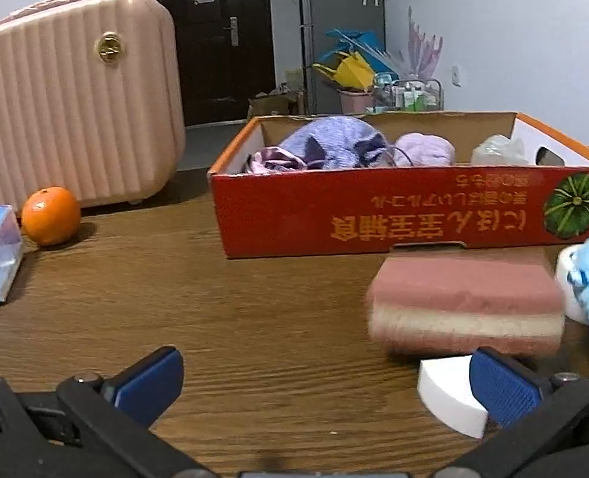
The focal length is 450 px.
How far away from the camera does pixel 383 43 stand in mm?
2817

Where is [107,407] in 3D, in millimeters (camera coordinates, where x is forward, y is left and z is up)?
(83, 39, -34)

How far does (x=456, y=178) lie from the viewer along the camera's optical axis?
0.311 metres

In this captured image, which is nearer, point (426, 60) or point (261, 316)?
point (261, 316)

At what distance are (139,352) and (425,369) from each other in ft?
0.556

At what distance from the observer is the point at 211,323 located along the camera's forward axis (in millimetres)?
285

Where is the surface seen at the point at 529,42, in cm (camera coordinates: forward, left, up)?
(115.9, -71.7, 61.3)

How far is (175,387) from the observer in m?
0.133

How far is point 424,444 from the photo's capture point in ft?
0.602

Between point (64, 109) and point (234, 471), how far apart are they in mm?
403

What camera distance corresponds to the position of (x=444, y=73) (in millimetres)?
1889

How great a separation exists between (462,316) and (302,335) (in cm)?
10.1

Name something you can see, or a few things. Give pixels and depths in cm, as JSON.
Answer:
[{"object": "red cardboard box", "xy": [390, 217], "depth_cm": 33.1}, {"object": "pink ribbed suitcase", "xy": [60, 103], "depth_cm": 41.6}]

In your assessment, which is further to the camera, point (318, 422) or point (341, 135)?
point (341, 135)

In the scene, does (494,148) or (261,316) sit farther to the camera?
(494,148)

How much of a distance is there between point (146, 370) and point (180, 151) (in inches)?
17.60

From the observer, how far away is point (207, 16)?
422.4 cm

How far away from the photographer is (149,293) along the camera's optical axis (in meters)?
0.322
